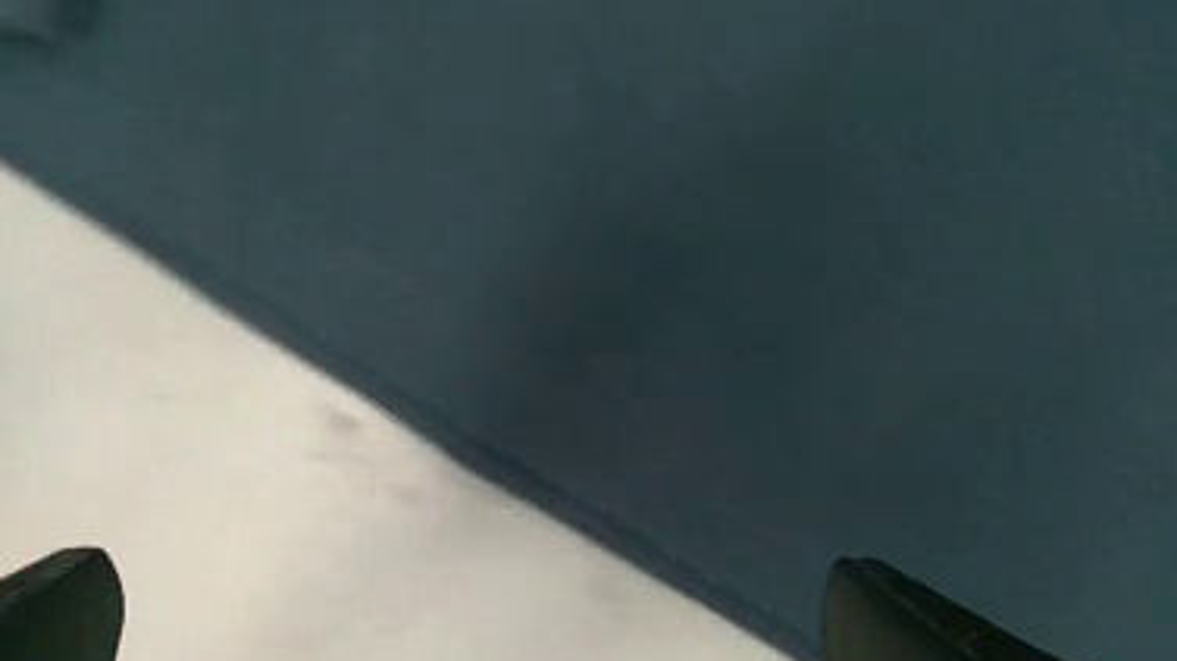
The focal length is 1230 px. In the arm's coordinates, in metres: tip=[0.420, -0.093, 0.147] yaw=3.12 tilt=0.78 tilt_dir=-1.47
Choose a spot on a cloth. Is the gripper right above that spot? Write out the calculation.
Cloth: at (925, 123)
Spot straight below the gripper: (559, 458)
Error right in the picture ≈ 0.076 m
Error up in the picture ≈ 0.072 m
Picture right, in the arm's axes = (cos(yaw), sin(yaw)) = (cos(3.12), sin(3.12)) = (-1.000, 0.022)
Picture up, in the arm's axes = (-sin(yaw), cos(yaw)) = (-0.022, -1.000)
Move = error right × picture right + error up × picture up = 0.076 × (-1.000, 0.022) + 0.072 × (-0.022, -1.000) = (-0.078, -0.070) m
New position = tip + move = (0.420, -0.093) + (-0.078, -0.070) = (0.342, -0.163) m
Distance to move = √((-0.078)² + (-0.070)²) = 0.105 m
Lined up (within 0.02 m)? 0.105 ≥ 0.02, so no
